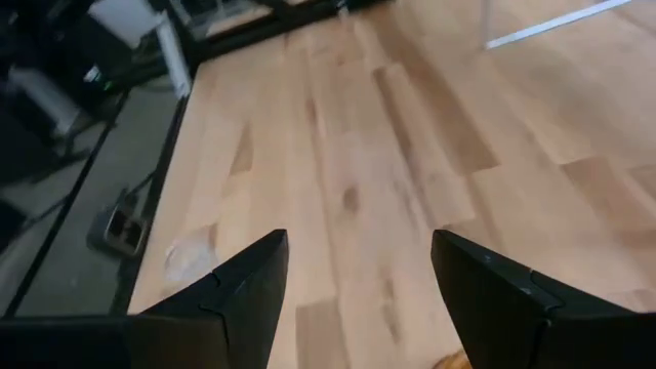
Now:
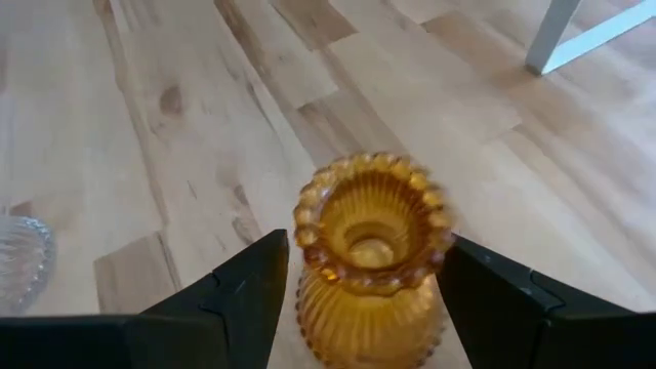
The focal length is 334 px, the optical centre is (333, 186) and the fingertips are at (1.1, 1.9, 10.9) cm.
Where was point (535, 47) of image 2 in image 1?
out of view
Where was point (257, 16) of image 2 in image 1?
[420, 139]
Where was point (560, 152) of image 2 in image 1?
out of view
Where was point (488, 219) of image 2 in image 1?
out of view
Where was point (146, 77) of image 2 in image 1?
[334, 176]
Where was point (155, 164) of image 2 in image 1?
[336, 249]
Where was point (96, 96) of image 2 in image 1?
[302, 186]
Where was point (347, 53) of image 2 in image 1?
[488, 184]
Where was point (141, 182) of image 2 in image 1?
[327, 261]
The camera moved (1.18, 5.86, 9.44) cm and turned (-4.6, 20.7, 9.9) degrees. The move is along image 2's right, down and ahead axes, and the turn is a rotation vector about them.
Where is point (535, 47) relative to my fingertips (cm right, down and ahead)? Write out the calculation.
Match in image 1: out of view, so can't triangulate
Estimated depth: about 22.1 cm
Right of the camera: about 13.5 cm
Down from the camera: about -9.3 cm
From the fingertips = (right, down, depth) - fingertips = (13.5, -9.3, 22.1) - (1.1, 1.9, 10.9) = (12.4, -11.2, 11.2) cm
Would closing now pinch that exact spot? no
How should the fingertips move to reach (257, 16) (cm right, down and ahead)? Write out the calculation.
Match in image 1: (420, 139)
Lens distortion: small
With the camera's turn undone = (420, 139) rotated by (4.6, -20.7, -9.9) degrees = (287, 109)
Shift in y = 109 - 16 = 93 px
Pixels from centre = 109 - 186 = -77 px
Depth = (focal length * move down - pixels from centre * move ahead) / shift = (334 * 5.86 - (-77) * 9.44) / 93 = (1957.24 - (-726.88)) / 93 = 2684.12 / 93 = 28.9 cm
Right of the camera: about -6.7 cm
Down from the camera: about -14.8 cm
From the fingertips = (right, down, depth) - fingertips = (-6.7, -14.8, 28.9) - (1.1, 1.9, 10.9) = (-7.8, -16.7, 18.0) cm
Would closing now pinch that exact spot? no
